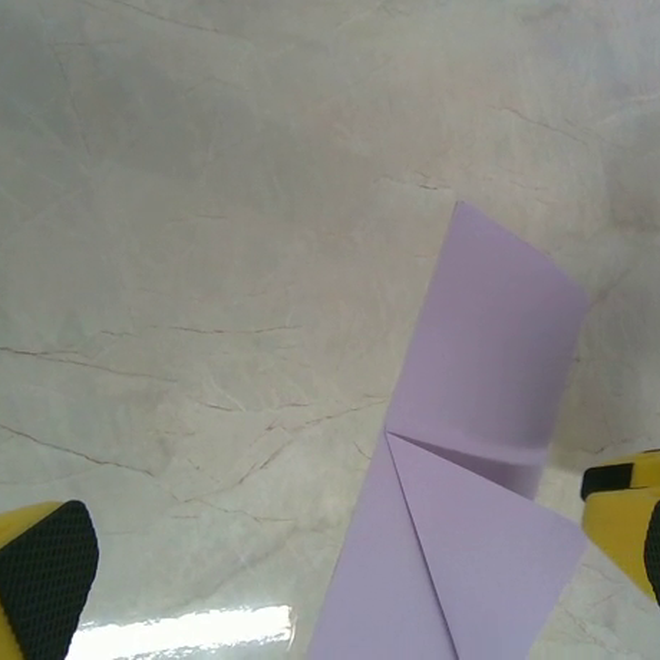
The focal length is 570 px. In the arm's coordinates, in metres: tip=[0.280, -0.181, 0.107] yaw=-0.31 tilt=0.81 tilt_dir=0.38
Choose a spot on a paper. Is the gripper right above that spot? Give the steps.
Paper: pixel (455, 567)
Going straight down, the gripper lands at: (172, 446)
Gap right in the picture ≈ 0.118 m
Gap up in the picture ≈ -0.065 m
Picture right, in the arm's axes = (cos(yaw), sin(yaw)) = (cos(-0.31), sin(-0.31)) = (0.952, -0.305)
Picture up, in the arm's axes = (-sin(yaw), cos(yaw)) = (0.305, 0.952)
Move = gap right × picture right + gap up × picture up = 0.118 × (0.952, -0.305) + (-0.065) × (0.305, 0.952) = (0.093, -0.098) m
Goal = tip + move = (0.280, -0.181) + (0.093, -0.098) = (0.373, -0.279) m
Distance to move = √(0.093² + (-0.098)²) = 0.135 m
Lined up (within 0.02 m)? 0.135 ≥ 0.02, so no
